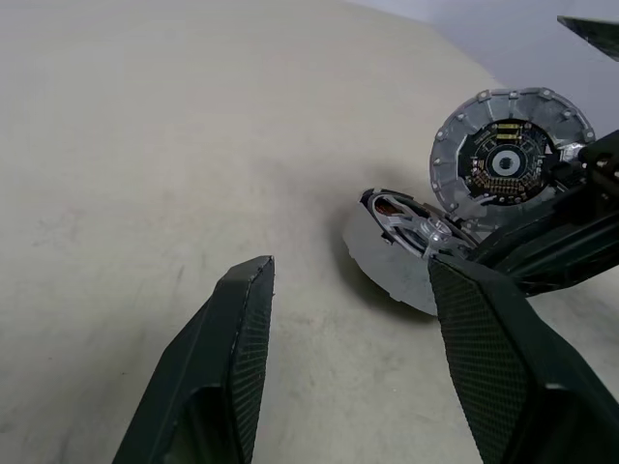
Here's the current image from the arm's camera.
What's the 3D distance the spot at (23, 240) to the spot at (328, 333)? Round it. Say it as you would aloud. Fifteen centimetres
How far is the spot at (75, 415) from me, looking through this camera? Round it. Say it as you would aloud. Thirteen centimetres
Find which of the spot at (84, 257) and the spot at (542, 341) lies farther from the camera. The spot at (84, 257)
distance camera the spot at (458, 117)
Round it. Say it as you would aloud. Twenty-two centimetres
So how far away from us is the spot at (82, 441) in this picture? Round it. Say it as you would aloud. Thirteen centimetres
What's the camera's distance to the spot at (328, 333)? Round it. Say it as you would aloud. Twenty centimetres
